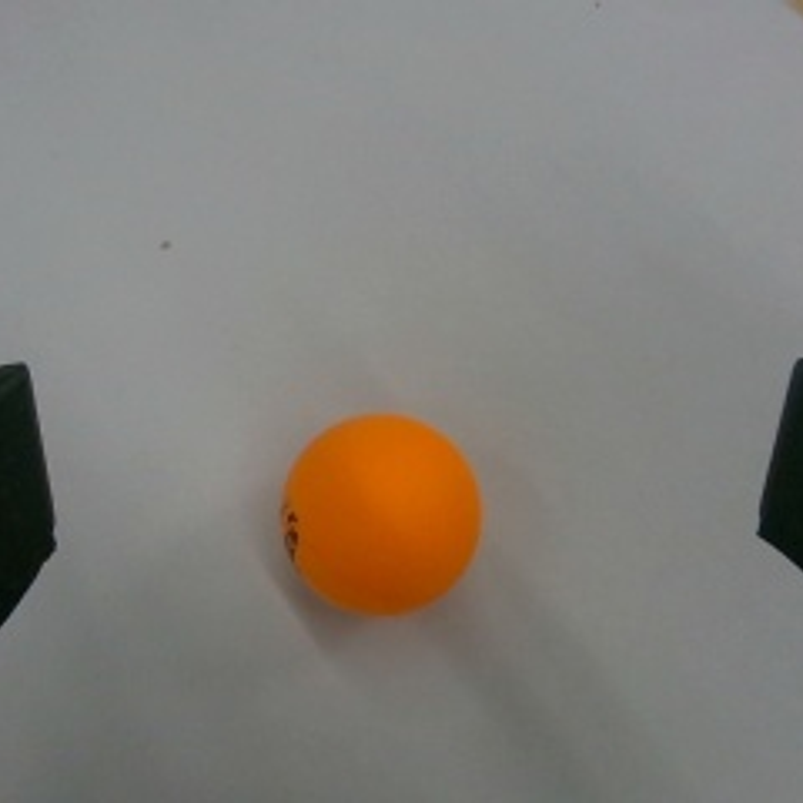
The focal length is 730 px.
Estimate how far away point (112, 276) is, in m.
0.183
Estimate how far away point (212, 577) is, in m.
0.159
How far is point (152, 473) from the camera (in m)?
0.166
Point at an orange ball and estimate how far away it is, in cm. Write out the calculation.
Location: (383, 510)
Opposite edges: (282, 515), (480, 515)
Span in the image = 480 − 282 = 198 px
Actual span ≈ 3.7 cm
Distance = focal length × actual span / span in the image = 730 × 3.7 / 198 = 13.6 cm
